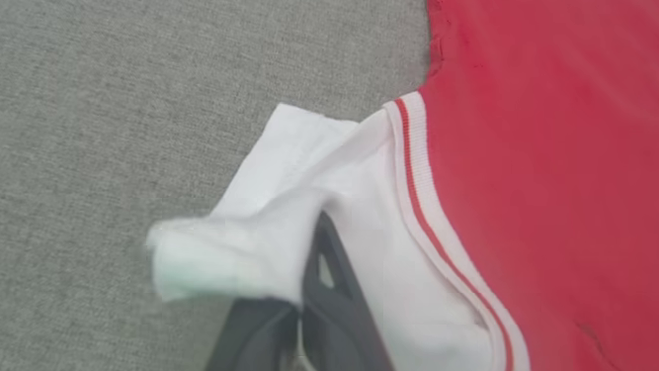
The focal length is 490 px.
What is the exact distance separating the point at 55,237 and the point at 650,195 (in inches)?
9.62

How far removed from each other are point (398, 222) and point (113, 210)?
0.323ft

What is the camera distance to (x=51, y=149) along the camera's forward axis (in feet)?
0.55

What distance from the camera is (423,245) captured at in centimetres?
16.8

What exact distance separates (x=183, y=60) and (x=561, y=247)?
0.556ft

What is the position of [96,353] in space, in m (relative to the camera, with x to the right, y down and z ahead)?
(-0.071, 0.051, 0.143)

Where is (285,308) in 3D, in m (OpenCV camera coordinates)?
(-0.007, 0.019, 0.075)

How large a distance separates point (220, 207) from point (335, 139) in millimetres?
54

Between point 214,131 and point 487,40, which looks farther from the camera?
point 487,40

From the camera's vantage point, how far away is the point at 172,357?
14.7cm

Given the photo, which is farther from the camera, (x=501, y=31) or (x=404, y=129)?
(x=501, y=31)

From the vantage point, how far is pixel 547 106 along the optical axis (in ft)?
0.78

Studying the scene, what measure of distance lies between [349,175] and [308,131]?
0.03m

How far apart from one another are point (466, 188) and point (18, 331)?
6.35 inches

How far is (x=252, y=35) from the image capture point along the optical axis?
8.52 inches

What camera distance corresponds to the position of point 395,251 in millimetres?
163

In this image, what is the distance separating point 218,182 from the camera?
0.18m

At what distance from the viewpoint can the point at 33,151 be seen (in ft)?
0.54

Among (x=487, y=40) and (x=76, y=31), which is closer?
(x=76, y=31)

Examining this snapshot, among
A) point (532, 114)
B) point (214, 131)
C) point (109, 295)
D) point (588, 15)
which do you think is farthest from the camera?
point (588, 15)

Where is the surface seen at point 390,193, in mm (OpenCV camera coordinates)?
(22, 3, 178)

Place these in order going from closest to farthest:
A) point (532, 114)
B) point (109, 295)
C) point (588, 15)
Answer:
point (109, 295) → point (532, 114) → point (588, 15)

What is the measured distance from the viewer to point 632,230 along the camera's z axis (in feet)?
0.67
